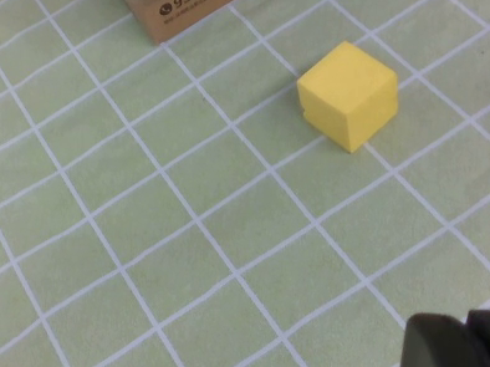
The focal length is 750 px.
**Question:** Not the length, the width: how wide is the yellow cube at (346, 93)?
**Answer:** 4.8 cm

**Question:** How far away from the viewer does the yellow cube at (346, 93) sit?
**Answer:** 38.0 cm

